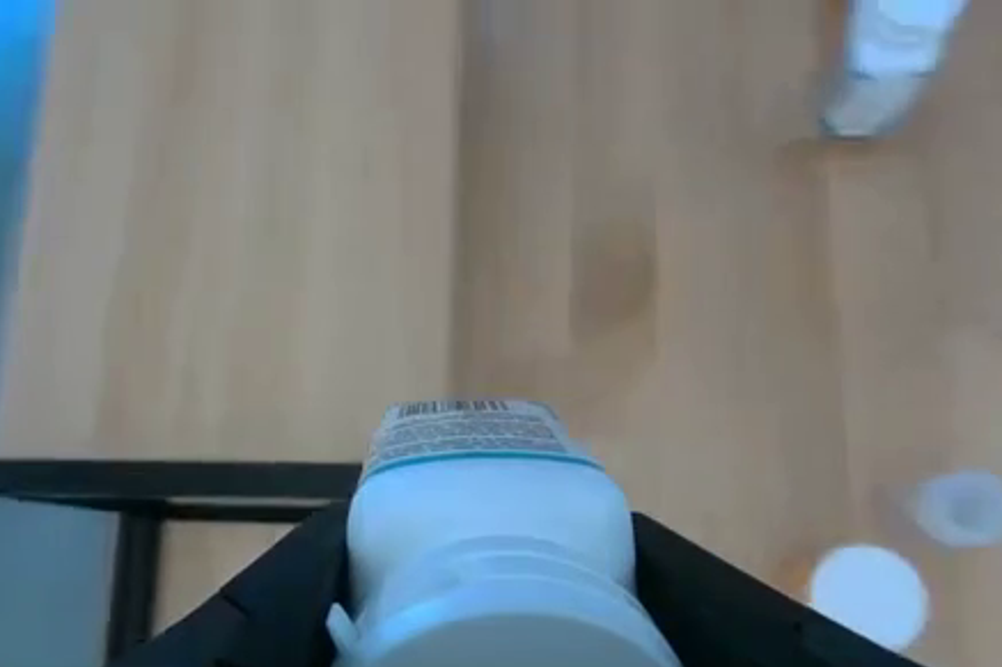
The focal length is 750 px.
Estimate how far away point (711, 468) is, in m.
0.389
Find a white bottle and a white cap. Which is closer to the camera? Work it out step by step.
White bottle: at (877, 65), depth ≈ 35.7 cm
White cap: at (867, 592), depth ≈ 30.5 cm
Comparison: 30.5 < 35.7
Answer: white cap
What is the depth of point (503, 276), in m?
0.431
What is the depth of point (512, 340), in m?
0.422
